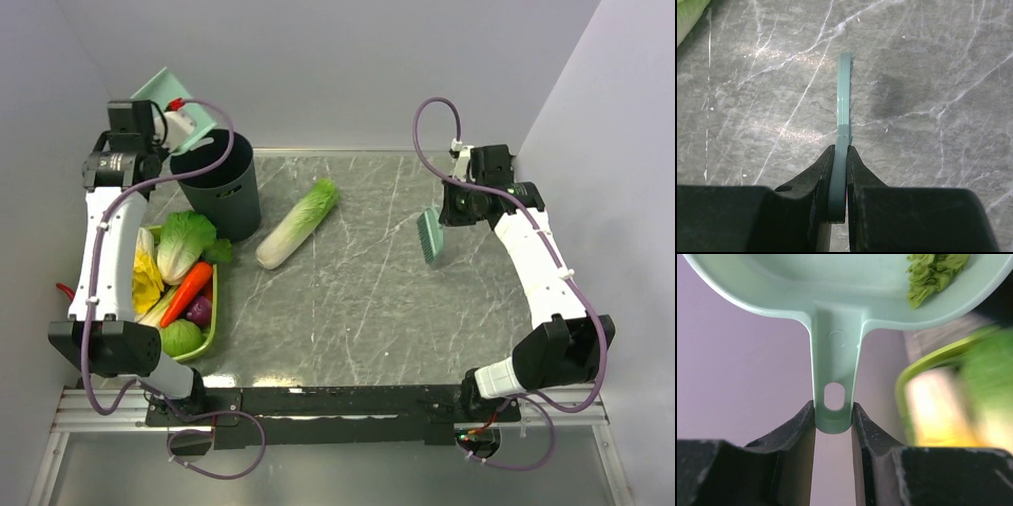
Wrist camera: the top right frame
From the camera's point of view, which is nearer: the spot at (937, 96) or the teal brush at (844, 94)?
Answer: the teal brush at (844, 94)
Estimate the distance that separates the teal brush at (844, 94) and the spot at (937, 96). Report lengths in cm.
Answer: 23 cm
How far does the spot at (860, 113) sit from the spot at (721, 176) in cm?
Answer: 31 cm
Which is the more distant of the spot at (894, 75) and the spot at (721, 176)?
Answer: the spot at (721, 176)
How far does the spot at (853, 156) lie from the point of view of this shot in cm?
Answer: 12 cm
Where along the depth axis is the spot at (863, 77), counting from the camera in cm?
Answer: 34 cm
